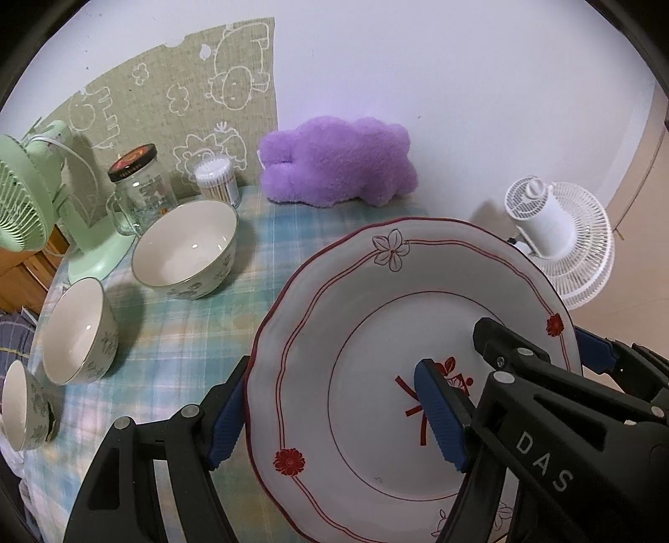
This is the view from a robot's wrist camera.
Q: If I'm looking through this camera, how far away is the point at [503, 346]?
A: I'd say 9.2 cm.
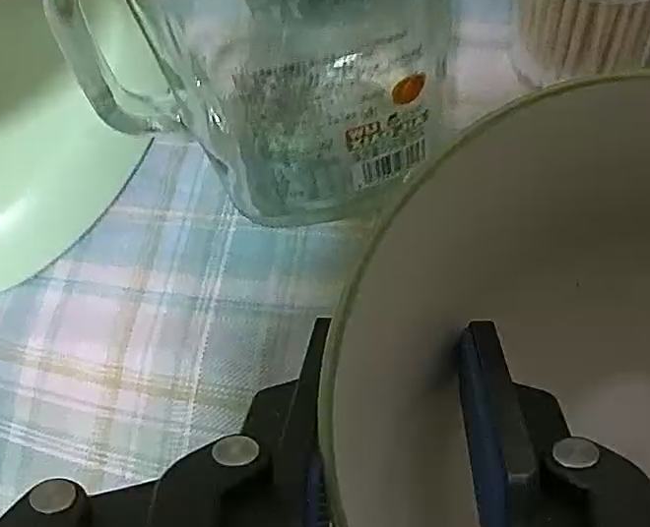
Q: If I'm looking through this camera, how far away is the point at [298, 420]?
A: I'd say 9.2 cm.
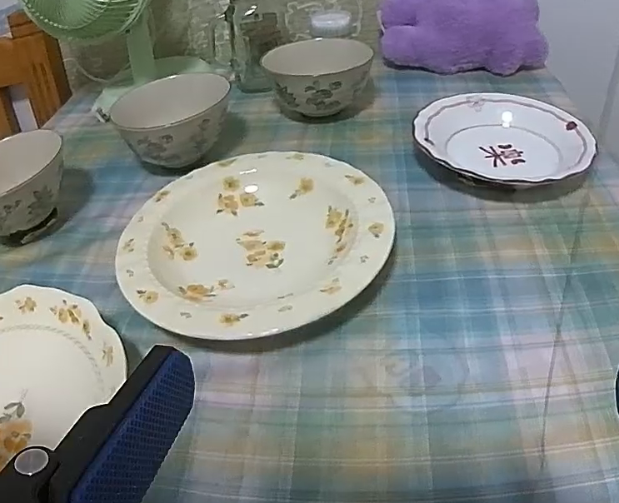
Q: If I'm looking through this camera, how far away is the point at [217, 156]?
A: I'd say 52.6 cm.
